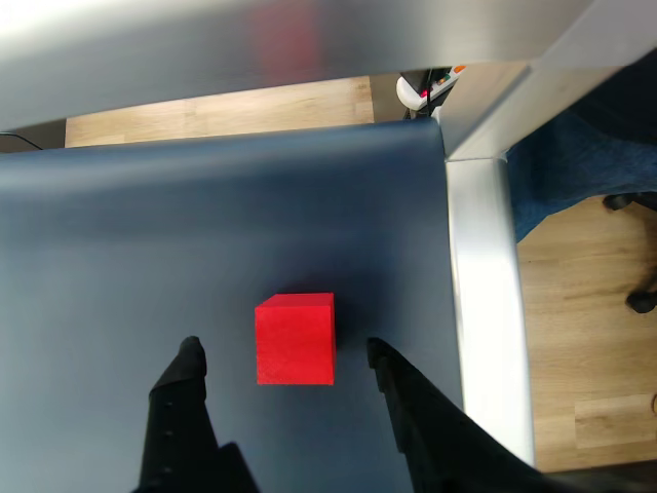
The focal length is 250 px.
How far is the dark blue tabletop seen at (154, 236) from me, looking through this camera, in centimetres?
16.0 cm.
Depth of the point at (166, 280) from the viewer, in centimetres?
16.1 cm.
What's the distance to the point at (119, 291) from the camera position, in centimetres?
16.3 cm.
